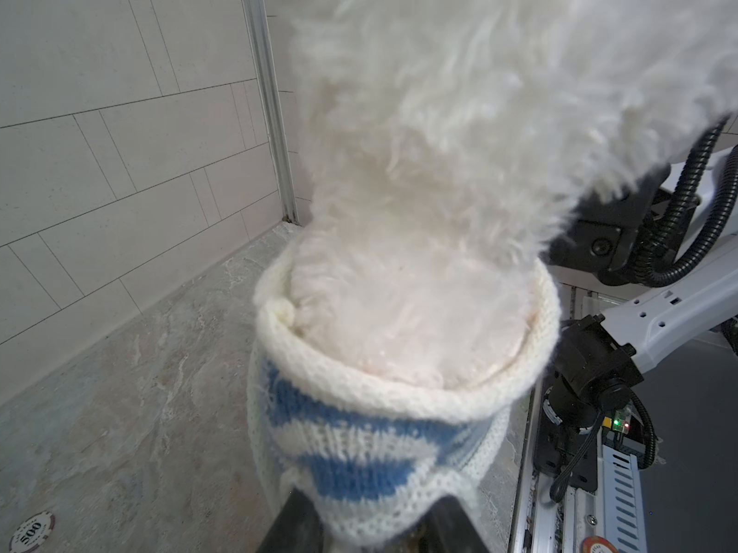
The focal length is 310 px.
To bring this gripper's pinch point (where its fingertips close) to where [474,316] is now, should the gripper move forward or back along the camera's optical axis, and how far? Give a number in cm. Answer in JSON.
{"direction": "back", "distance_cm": 2.8}

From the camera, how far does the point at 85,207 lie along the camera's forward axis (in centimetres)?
53.4

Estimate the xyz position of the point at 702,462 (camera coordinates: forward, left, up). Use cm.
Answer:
(39.4, -44.2, -23.1)

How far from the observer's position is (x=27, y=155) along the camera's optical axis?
46.1cm

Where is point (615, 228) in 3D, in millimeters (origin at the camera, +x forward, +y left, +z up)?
(143, -113, 20)

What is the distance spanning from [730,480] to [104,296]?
1.007 metres

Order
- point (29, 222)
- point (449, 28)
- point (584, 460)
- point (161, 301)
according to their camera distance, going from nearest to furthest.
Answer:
point (449, 28), point (584, 460), point (29, 222), point (161, 301)

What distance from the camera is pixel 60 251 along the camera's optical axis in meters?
0.517

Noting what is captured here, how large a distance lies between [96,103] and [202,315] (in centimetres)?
36.7

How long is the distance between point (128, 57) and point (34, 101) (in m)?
0.155

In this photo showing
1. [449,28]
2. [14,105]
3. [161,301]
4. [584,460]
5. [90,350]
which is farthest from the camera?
[161,301]

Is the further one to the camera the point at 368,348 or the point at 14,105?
the point at 14,105

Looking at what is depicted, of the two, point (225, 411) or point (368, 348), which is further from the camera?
point (225, 411)

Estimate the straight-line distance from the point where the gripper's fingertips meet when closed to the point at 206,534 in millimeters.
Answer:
386

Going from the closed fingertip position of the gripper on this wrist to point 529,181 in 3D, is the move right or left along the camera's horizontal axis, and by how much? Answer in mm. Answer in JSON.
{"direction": "right", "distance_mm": 28}

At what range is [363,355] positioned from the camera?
6.1cm

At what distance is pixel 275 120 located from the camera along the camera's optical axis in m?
0.816

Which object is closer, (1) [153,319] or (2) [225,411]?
(2) [225,411]

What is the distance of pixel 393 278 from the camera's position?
0.201 feet

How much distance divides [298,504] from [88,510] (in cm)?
49.1

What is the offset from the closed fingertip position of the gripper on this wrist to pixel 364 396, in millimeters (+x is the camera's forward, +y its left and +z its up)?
(-34, 0, 35)

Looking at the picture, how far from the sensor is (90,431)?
1.445ft

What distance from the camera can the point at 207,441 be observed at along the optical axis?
42.5 centimetres

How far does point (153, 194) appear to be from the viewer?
2.043ft

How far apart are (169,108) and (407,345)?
745mm

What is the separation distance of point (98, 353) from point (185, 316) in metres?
0.146

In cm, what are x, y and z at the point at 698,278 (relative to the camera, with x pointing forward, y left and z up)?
(31.8, -34.1, -0.3)
